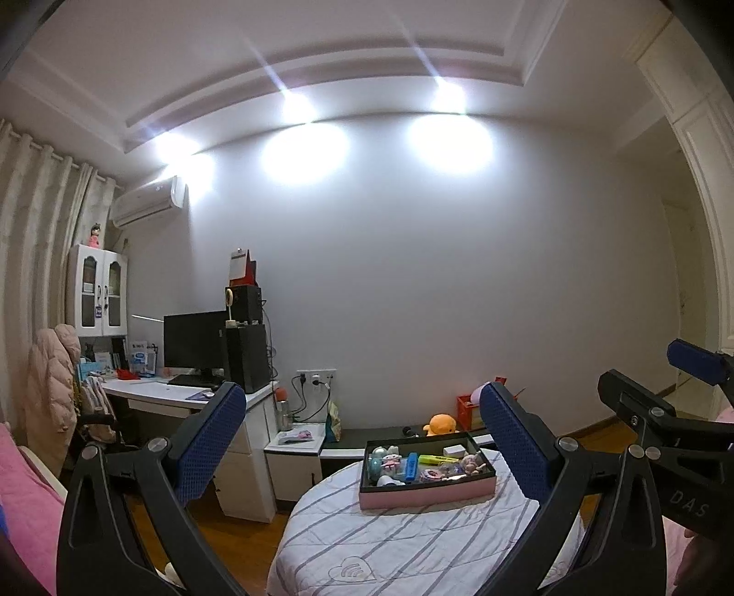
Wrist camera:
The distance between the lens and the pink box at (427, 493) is 1.5 feet.
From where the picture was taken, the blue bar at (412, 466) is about 1.8 feet away.
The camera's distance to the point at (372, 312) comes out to 5.4 feet.
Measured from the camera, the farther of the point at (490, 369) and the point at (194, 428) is the point at (490, 369).
